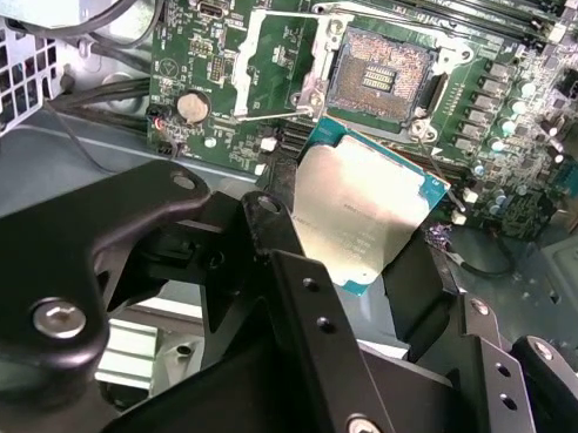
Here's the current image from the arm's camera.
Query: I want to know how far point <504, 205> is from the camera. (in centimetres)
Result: 34.1 cm
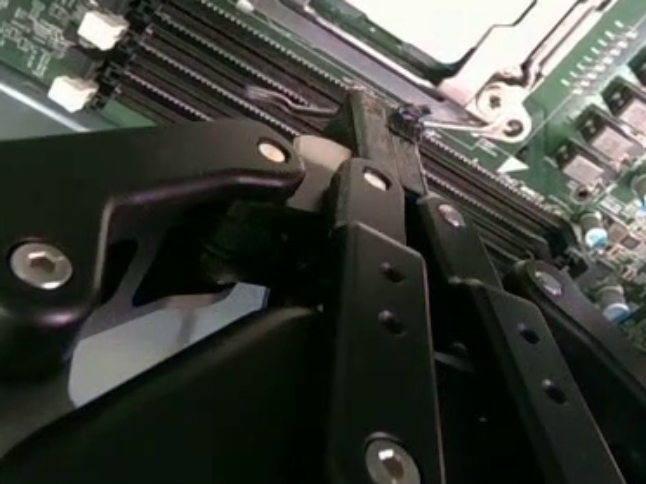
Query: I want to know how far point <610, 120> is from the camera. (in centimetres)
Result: 18.4 cm
